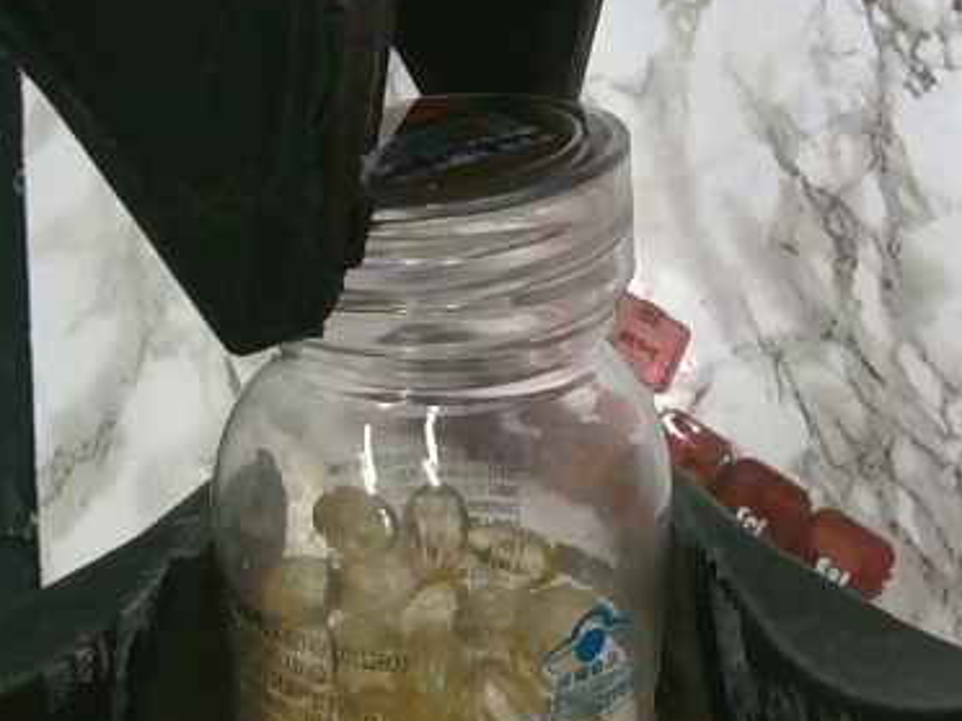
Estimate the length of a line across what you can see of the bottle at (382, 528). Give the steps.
Actual size ≈ 4.6 cm
Opposite edges: (218, 528), (665, 528)
Size in pixels = 665 - 218 = 447 px
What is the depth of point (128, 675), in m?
0.085
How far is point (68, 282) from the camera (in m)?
0.396
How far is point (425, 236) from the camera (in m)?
0.086
